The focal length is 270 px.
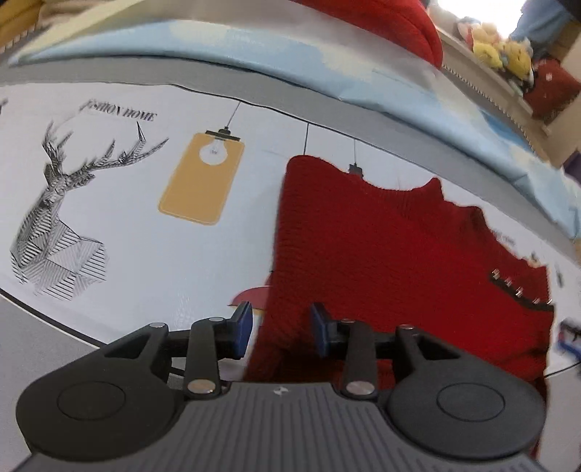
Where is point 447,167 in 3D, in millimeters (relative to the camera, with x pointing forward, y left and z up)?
(394, -286, 130)

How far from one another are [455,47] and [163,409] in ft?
4.184

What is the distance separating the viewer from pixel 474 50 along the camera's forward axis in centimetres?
69.7

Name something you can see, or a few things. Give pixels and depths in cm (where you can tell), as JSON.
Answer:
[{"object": "blue quilt", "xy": [254, 50], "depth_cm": 37.9}, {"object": "red blanket", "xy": [392, 18]}, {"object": "printed sheet", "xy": [145, 261], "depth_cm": 20.2}]

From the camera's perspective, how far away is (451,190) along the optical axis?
1.197 ft

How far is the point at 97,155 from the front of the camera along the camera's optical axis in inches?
9.18

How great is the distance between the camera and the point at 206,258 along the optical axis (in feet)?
0.717

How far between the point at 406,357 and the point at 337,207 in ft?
0.576

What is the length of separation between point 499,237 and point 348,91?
361 mm

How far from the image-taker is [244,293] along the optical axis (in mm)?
213

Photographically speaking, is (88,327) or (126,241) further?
(126,241)

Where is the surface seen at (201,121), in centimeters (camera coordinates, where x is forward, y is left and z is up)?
(29.0, 9.8, 14.5)

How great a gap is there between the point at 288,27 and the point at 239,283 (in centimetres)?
51.1

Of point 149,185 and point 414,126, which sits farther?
point 414,126

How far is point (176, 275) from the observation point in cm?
20.5

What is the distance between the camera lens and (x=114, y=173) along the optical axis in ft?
0.752

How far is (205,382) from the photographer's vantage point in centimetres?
6.2

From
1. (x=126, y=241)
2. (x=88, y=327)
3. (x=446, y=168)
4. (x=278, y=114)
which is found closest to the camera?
(x=88, y=327)
